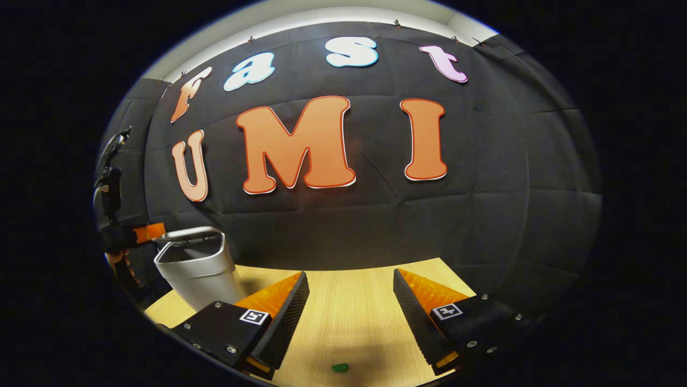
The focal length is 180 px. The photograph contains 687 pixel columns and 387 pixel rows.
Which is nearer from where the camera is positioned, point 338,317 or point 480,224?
point 338,317

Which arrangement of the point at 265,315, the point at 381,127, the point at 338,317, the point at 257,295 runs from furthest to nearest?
the point at 381,127 → the point at 338,317 → the point at 257,295 → the point at 265,315

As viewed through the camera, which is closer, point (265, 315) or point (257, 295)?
point (265, 315)

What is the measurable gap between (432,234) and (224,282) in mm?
644

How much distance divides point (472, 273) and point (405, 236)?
1.538 feet

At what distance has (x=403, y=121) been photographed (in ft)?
1.49

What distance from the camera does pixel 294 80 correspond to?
0.43 m

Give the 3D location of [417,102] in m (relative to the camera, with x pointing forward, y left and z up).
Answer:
(0.431, -0.234, 0.344)

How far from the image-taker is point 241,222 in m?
0.56

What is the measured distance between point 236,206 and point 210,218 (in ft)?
0.61

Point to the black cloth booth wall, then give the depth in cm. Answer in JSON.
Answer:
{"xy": [483, 215], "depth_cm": 51.1}

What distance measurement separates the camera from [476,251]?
21.61 inches

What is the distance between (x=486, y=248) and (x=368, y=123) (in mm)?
758

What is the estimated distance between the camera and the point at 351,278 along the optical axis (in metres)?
0.54

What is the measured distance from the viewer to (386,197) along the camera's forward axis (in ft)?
1.70

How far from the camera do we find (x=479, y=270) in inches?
22.05

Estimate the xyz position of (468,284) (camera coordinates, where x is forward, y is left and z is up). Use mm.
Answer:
(581, -613, -482)

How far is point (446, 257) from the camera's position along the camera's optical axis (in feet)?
1.86
